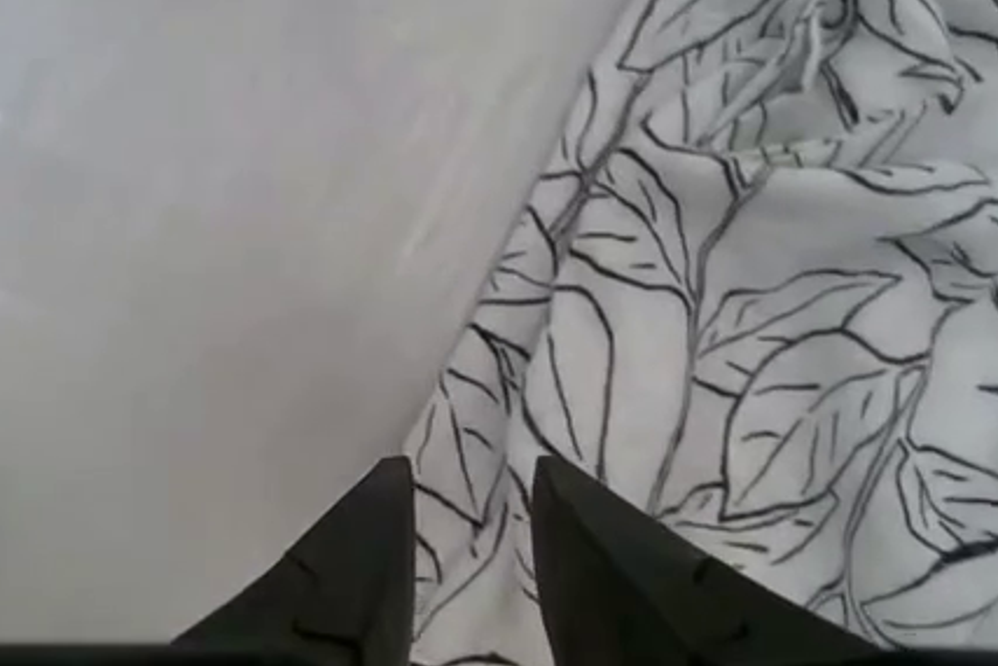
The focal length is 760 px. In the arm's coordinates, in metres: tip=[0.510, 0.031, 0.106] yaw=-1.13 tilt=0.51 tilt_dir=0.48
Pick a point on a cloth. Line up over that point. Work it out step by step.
Cloth: at (805, 328)
Spot straight below the gripper: (443, 490)
Offset right in the image ≈ 0.091 m
Offset up in the image ≈ 0.040 m
Image right, in the arm's axes = (cos(yaw), sin(yaw)) = (cos(-1.13), sin(-1.13)) = (0.427, -0.904)
Image up, in the arm's axes = (-sin(yaw), cos(yaw)) = (0.904, 0.427)
Move = offset right × image right + offset up × image up = 0.091 × (0.427, -0.904) + 0.040 × (0.904, 0.427) = (0.075, -0.065) m
Goal = tip + move = (0.510, 0.031) + (0.075, -0.065) = (0.585, -0.034) m
Distance to move = √(0.075² + (-0.065)²) = 0.099 m
Lined up before moving (within 0.02 m)? 0.099 ≥ 0.02, so no
